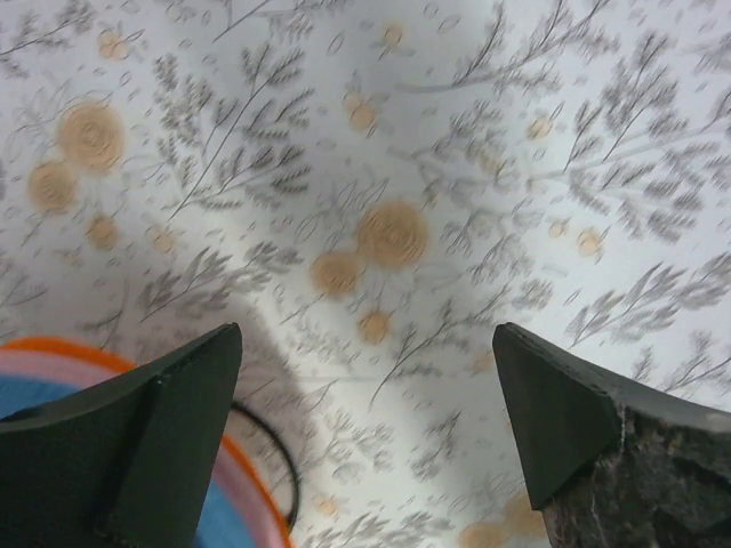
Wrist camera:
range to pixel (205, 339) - 13.2 cm.
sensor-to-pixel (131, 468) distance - 8.2 cm.
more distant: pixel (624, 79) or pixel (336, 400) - Pixel (336, 400).
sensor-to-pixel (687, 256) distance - 24.0 cm.
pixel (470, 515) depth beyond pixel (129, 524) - 21.0 cm.
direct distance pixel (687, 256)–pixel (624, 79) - 10.0 cm.
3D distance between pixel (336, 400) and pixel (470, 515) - 11.8 cm.
